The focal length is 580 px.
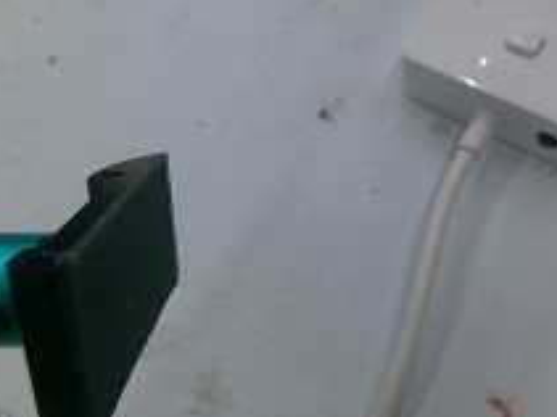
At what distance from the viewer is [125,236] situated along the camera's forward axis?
0.293ft

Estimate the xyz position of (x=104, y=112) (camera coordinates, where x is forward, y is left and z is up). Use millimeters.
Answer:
(287, 84, 48)

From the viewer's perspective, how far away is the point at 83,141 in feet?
0.929

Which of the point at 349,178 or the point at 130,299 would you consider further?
the point at 349,178

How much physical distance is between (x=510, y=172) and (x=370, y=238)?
0.062 metres

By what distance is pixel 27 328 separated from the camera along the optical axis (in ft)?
0.251

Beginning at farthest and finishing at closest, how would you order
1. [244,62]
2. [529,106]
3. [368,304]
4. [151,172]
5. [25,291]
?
[244,62], [368,304], [529,106], [151,172], [25,291]

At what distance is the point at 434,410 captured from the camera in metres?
0.197

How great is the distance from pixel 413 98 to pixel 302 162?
0.055m

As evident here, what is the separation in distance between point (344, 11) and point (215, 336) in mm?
161

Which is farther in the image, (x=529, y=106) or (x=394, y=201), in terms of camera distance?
(x=394, y=201)

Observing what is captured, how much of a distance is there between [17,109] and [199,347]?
16.4 centimetres

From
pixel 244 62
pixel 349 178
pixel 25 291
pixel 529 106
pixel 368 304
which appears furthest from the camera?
pixel 244 62

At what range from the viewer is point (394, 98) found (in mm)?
246

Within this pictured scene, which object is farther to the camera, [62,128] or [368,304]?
[62,128]

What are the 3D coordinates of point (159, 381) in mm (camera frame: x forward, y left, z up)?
(228, 45, -66)

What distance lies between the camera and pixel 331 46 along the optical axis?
266mm

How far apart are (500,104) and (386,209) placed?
0.196 feet

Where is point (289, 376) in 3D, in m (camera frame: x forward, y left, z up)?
(0.215, -0.004, -0.062)

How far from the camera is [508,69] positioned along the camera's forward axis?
204mm

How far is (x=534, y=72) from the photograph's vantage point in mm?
201

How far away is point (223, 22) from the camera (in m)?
0.288

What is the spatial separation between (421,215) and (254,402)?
0.311ft
